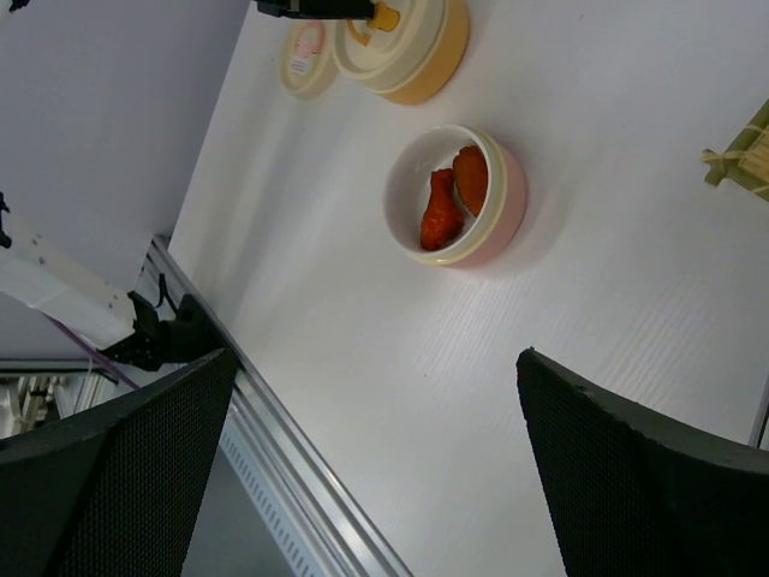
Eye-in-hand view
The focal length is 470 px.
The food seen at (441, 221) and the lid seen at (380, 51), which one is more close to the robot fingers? My pick is the food.
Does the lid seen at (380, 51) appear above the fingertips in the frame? Yes.
